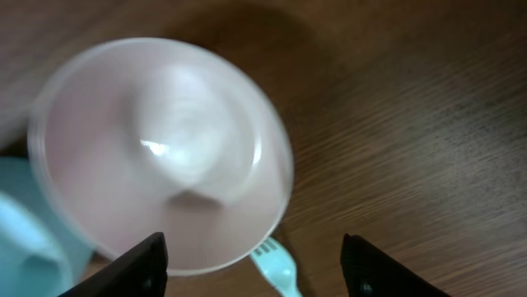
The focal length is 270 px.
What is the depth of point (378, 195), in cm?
18.1
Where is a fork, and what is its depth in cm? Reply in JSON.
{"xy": [272, 258], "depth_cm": 19.5}
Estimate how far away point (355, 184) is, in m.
0.179
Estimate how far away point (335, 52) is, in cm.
15.1
